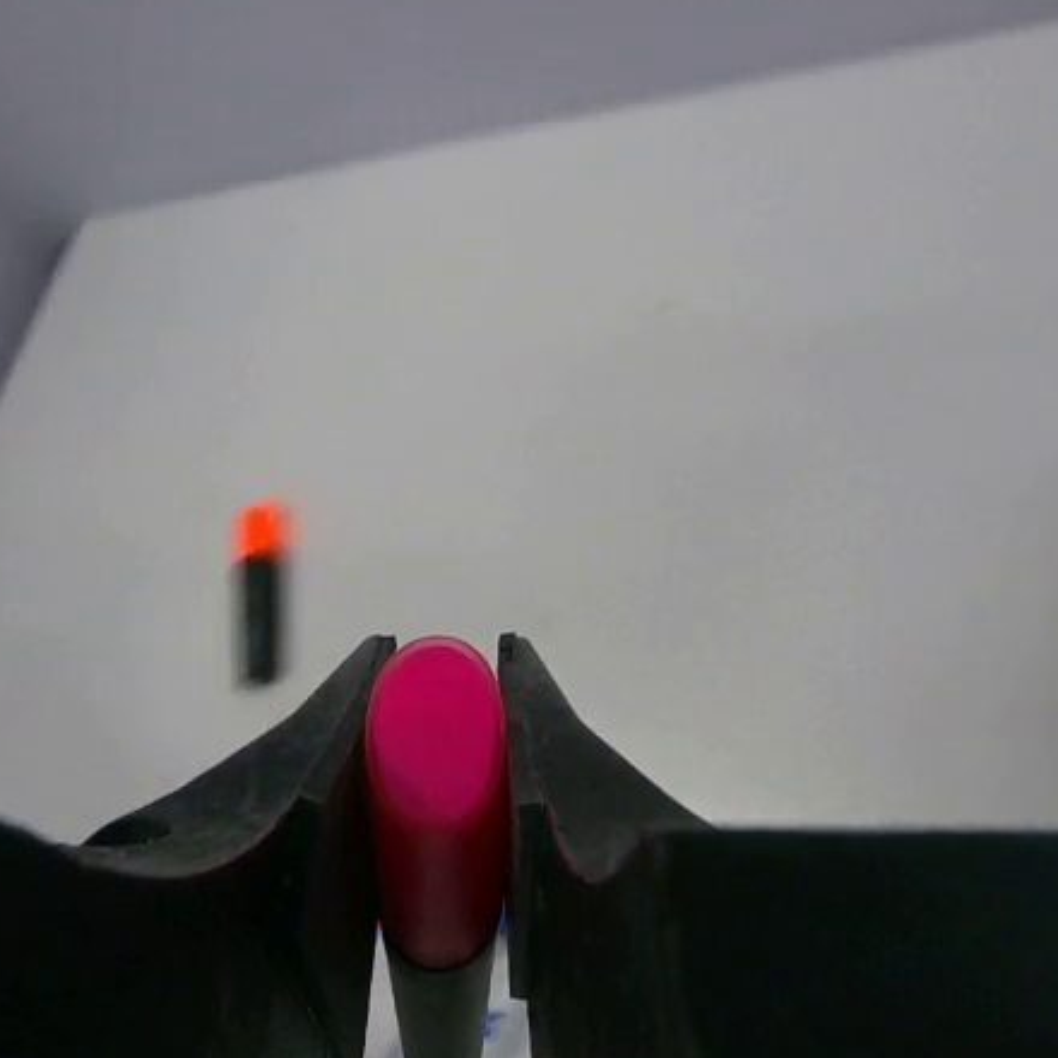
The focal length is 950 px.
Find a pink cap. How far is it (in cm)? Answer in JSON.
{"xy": [438, 708], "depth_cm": 10.7}
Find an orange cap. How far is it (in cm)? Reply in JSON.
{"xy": [260, 522], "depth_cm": 54.9}
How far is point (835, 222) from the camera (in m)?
0.442
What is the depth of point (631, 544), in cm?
42.9
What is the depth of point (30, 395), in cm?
73.8
